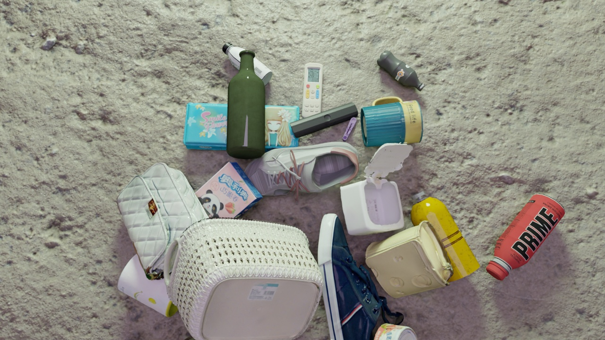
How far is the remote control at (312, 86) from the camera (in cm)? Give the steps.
Edges: (313, 62), (311, 115)
Actual size parallel to the image plane ≈ 10.9 cm
Size in the image = √((313 − 311)² + (115 − 62)²) = 53 px
Focal length ≈ 430 px
Distance = focal length × actual size ÷ size in the image = 430 × 10.9 ÷ 53 = 88.4 cm
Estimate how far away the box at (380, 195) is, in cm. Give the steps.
Edges: (383, 144), (383, 232)
Actual size parallel to the image plane ≈ 16.2 cm
Size in the image = 232 − 144 = 88 px
Distance = focal length × actual size ÷ size in the image = 430 × 16.2 ÷ 88 = 79.2 cm
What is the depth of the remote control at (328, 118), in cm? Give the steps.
Edges: (292, 131), (357, 108)
Actual size parallel to the image plane ≈ 13.7 cm
Size in the image = √((357 − 292)² + (131 − 108)²) = 69 px
Distance = focal length × actual size ÷ size in the image = 430 × 13.7 ÷ 69 = 85.4 cm
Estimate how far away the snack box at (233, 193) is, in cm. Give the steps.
Edges: (206, 211), (249, 179)
Actual size parallel to the image plane ≈ 10.2 cm
Size in the image = √((249 − 206)² + (211 − 179)²) = 54 px
Distance = focal length × actual size ÷ size in the image = 430 × 10.2 ÷ 54 = 81.2 cm
